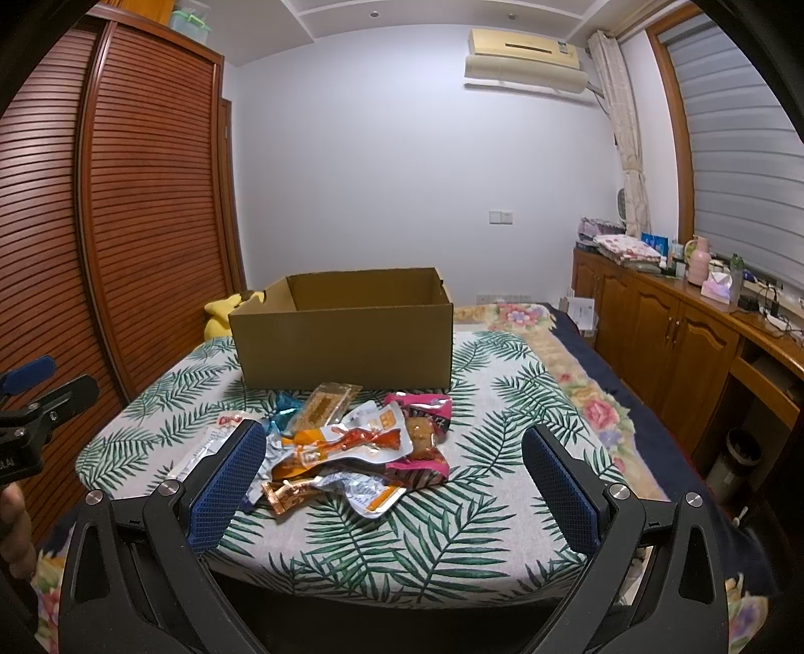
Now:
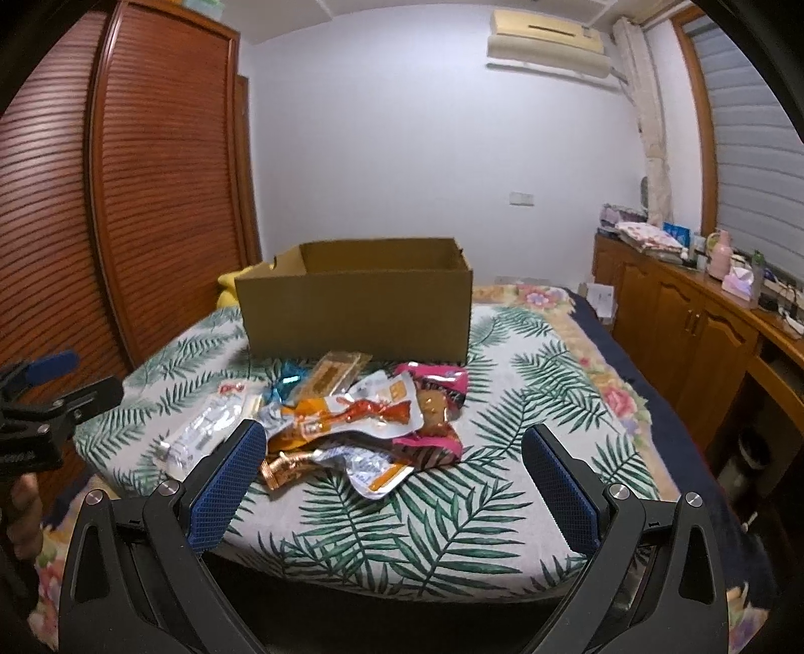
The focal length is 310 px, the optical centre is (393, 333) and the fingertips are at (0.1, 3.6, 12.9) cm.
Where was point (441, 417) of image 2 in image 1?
[429, 442]
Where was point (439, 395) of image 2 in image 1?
[426, 421]
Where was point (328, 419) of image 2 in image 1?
[325, 447]
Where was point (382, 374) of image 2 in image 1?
[372, 404]
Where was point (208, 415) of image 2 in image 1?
[211, 446]
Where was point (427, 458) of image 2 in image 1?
[418, 480]
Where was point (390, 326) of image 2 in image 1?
[378, 358]
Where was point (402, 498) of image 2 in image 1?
[397, 516]
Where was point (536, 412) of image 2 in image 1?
[517, 432]
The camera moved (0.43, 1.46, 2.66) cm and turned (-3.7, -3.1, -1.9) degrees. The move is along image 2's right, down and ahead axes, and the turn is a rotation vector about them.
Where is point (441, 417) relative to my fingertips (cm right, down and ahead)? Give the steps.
In image 1: (429, 442)
Lens distortion: small
Without the rotation = (429, 442) rotated by (3.7, 3.1, 1.9) degrees = (442, 422)
Disparity in y = 422 - 417 = 5 px, too small to triangulate
Depth ≈ 25.9 cm
Right of the camera ≈ 4.2 cm
Down from the camera ≈ 7.3 cm
Offset = (right, down, depth) - fingertips = (4.2, 7.3, 25.9) - (0.1, 3.6, 12.9) = (4.1, 3.7, 13.0) cm
Between the fingers? no
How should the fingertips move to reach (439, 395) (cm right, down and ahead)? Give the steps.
In image 1: (426, 421)
Lens distortion: small
Without the rotation = (426, 421) rotated by (3.7, 3.1, 1.9) degrees = (440, 402)
Disparity in y = 402 - 395 = 7 px, too small to triangulate
Depth ≈ 28.6 cm
Right of the camera = (x - centre x) × depth / focal length = (439 - 393) × 28.6 / 310 = 4.2 cm
Down from the camera = (y - centre y) × depth / focal length = (395 - 333) × 28.6 / 310 = 5.7 cm
Offset = (right, down, depth) - fingertips = (4.2, 5.7, 28.6) - (0.1, 3.6, 12.9) = (4.1, 2.1, 15.7) cm
Between the fingers? no
